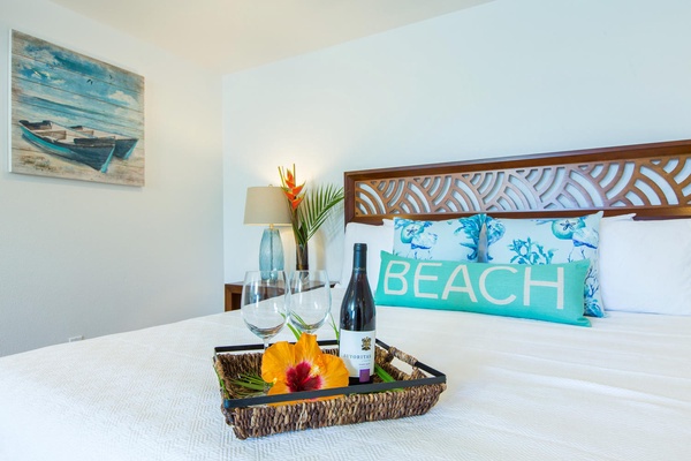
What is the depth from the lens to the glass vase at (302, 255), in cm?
268.9
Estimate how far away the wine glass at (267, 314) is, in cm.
82.8
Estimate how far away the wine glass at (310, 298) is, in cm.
87.8
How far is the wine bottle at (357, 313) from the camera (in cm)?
74.9
